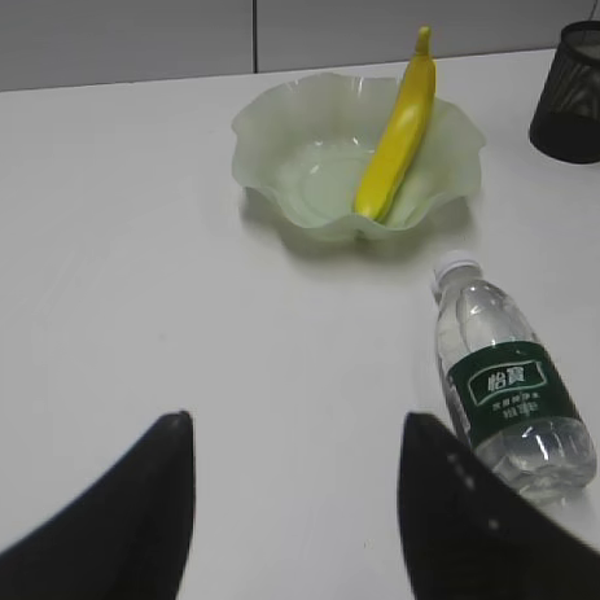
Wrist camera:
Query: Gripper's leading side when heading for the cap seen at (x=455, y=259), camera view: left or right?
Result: right
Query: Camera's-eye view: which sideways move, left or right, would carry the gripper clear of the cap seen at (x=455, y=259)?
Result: left
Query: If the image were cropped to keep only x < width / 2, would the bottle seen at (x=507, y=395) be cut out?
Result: yes
